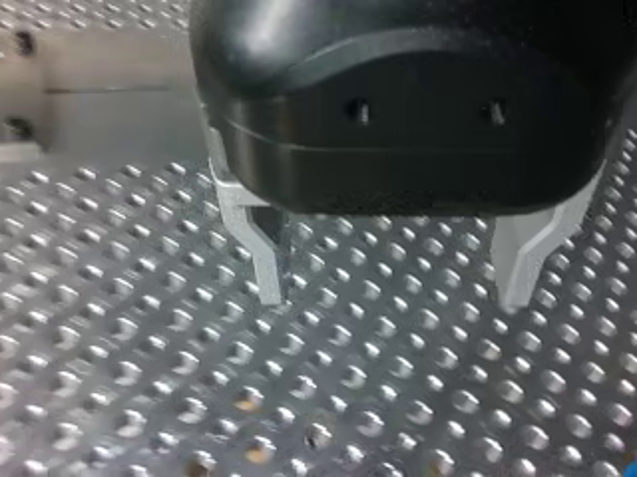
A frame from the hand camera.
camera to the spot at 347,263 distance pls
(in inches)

Approximately 10.6 in.

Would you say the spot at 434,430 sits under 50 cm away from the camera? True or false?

True.

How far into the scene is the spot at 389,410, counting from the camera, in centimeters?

It's 22.2 cm away.

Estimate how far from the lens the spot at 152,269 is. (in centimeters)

Around 25.7 cm.

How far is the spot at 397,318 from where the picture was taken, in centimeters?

25.2 cm or so.

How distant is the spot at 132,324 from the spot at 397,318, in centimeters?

Looks like 10.5 cm.

